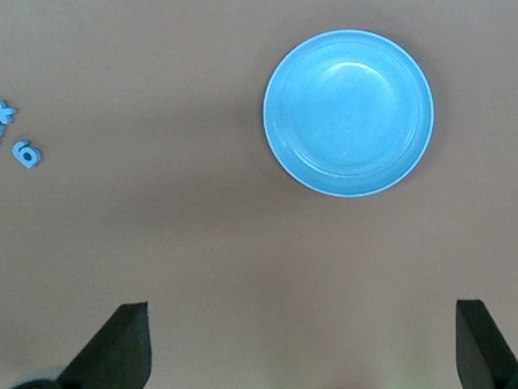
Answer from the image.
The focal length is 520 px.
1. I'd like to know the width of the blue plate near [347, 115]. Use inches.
7.8in
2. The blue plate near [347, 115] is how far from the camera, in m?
0.624m
